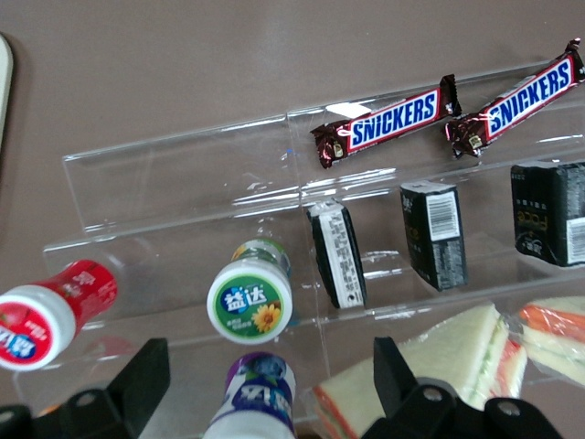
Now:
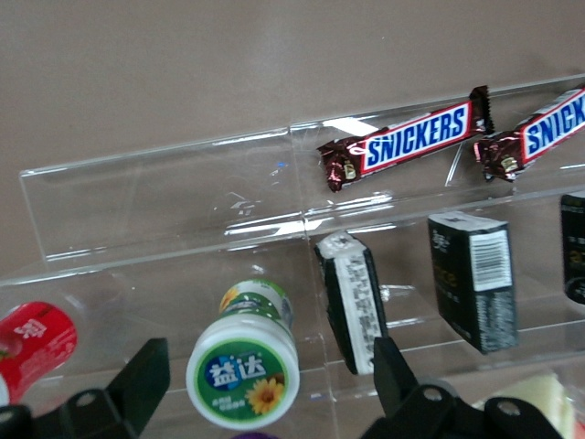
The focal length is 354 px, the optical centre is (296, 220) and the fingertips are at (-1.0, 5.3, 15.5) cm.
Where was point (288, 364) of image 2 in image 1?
[283, 294]
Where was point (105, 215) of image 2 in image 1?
[133, 192]
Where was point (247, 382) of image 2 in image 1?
[252, 307]
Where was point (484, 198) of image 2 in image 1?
[450, 170]
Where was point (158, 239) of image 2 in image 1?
[178, 211]
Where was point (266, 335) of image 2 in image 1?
[267, 272]
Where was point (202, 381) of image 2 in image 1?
[219, 307]
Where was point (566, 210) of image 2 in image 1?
[514, 178]
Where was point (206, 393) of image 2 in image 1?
[222, 316]
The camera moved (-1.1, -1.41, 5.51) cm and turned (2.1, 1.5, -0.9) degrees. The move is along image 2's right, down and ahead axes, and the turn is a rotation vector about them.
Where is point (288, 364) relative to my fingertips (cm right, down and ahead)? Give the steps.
In image 1: (283, 294)
Lens distortion: small
With the camera's turn undone = (283, 294) rotated by (-2.1, -1.5, 0.9) degrees = (272, 307)
Disparity in y = 307 − 364 = -57 px
Pixels from centre = 307 − 220 = 87 px
Depth = (focal length × move down − pixels from centre × move ahead) / disparity = (354 × (-1.41) − 87 × 5.51) / (-57) = (-499.14 − 479.37) / (-57) = -978.51 / (-57) = 17.2 cm
Right of the camera = (x − centre x) × depth / focal length = (288 − 296) × 17.2 / 354 = -0.4 cm
Down from the camera = (y − centre y) × depth / focal length = (364 − 220) × 17.2 / 354 = 7.0 cm
Offset = (right, down, depth) − fingertips = (-0.4, 7.0, 17.2) − (-1.0, 5.3, 15.5) = (0.6, 1.7, 1.7) cm
Is that point where the fingertips would close? no
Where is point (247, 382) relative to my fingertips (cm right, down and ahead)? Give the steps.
In image 1: (252, 307)
Lens distortion: small
With the camera's turn undone = (252, 307) rotated by (-2.1, -1.5, 0.9) degrees = (241, 320)
Disparity in y = 320 − 382 = -62 px
Pixels from centre = 320 − 220 = 100 px
Depth = (focal length × move down − pixels from centre × move ahead) / disparity = (354 × (-1.41) − 100 × 5.51) / (-62) = (-499.14 − 551) / (-62) = -1050.14 / (-62) = 16.9 cm
Right of the camera = (x − centre x) × depth / focal length = (247 − 296) × 16.9 / 354 = -2.3 cm
Down from the camera = (y − centre y) × depth / focal length = (382 − 220) × 16.9 / 354 = 7.7 cm
Offset = (right, down, depth) − fingertips = (-2.3, 7.7, 16.9) − (-1.0, 5.3, 15.5) = (-1.3, 2.4, 1.4) cm
Is that point where the fingertips would close? no
